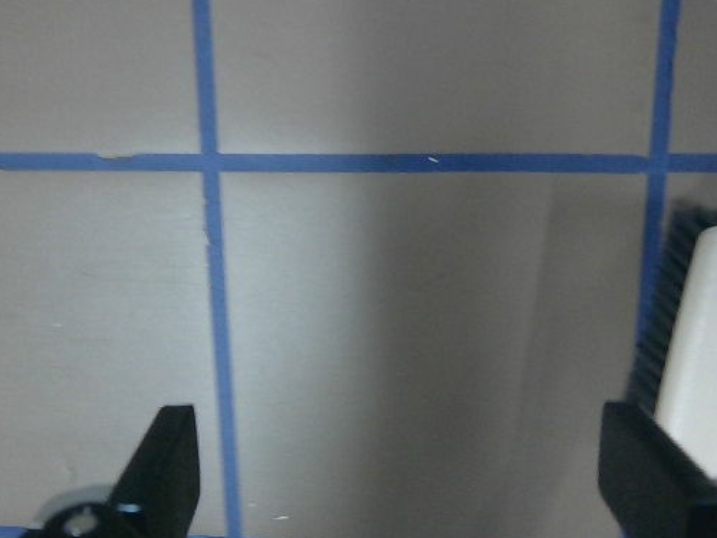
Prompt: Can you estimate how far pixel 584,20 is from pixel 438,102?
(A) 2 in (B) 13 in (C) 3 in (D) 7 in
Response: C

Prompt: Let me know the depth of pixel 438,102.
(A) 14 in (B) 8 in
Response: A

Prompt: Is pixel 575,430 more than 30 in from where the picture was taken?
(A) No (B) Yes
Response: A

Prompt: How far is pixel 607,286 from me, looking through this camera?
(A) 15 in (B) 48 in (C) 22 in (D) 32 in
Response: A

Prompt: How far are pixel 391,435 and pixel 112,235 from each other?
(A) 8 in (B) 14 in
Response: A

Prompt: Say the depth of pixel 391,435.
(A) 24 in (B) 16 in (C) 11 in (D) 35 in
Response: B

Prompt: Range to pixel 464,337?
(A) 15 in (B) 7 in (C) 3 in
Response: A

